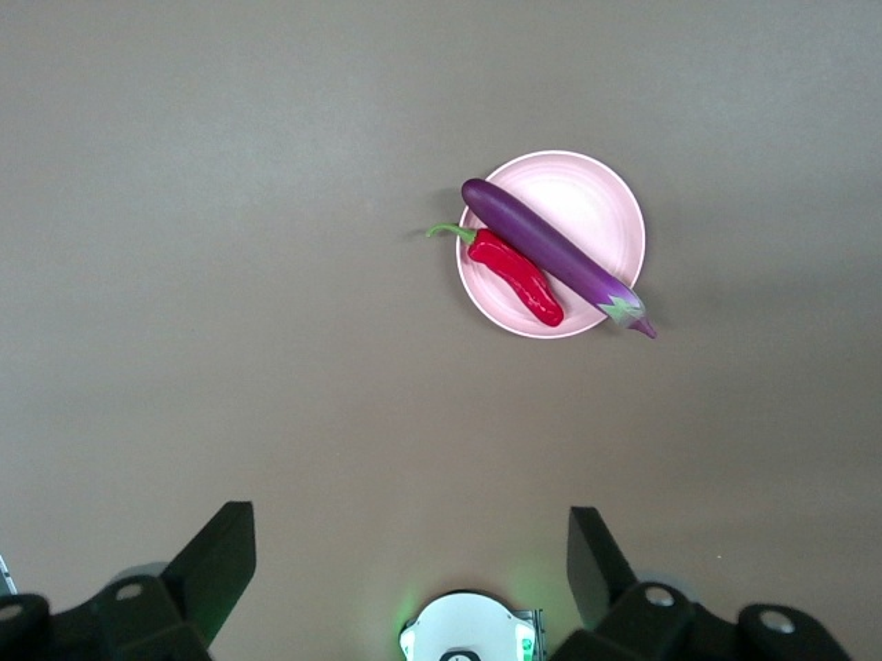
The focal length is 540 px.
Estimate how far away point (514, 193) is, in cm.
57.1
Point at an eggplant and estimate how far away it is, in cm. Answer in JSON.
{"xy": [518, 226], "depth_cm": 53.6}
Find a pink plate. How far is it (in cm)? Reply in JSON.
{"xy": [568, 186], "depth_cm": 56.6}
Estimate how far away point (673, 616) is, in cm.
9.9
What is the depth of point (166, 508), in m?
0.719
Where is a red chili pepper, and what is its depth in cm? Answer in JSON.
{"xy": [488, 248], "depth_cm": 55.9}
